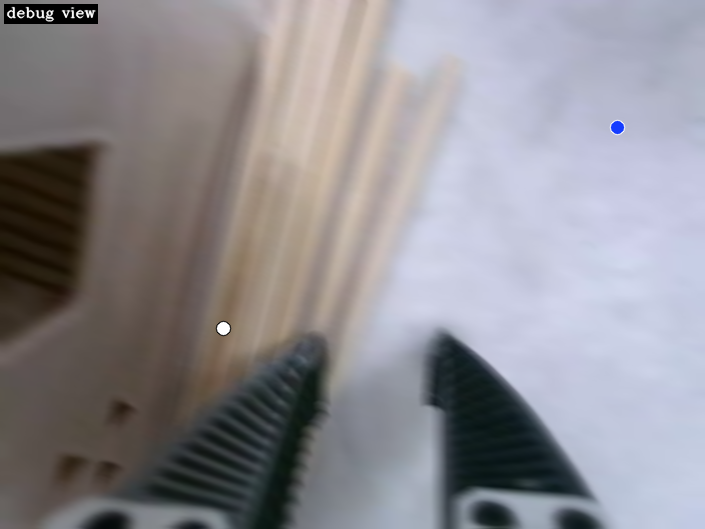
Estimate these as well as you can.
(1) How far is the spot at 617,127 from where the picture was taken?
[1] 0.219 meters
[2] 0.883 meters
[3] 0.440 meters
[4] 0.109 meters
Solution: 4
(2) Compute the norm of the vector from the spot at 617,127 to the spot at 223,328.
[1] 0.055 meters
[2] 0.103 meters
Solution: 2
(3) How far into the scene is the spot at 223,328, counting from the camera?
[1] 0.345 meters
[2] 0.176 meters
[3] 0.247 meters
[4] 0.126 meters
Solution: 4
